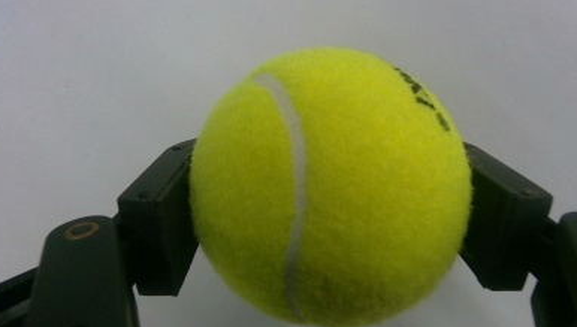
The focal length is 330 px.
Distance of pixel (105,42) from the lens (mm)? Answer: 155
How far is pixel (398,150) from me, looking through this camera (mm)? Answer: 63
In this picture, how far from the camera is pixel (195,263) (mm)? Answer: 144
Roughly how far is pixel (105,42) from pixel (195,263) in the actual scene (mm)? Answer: 112
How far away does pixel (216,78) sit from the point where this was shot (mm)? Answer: 149
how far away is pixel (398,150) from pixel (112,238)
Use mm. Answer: 62
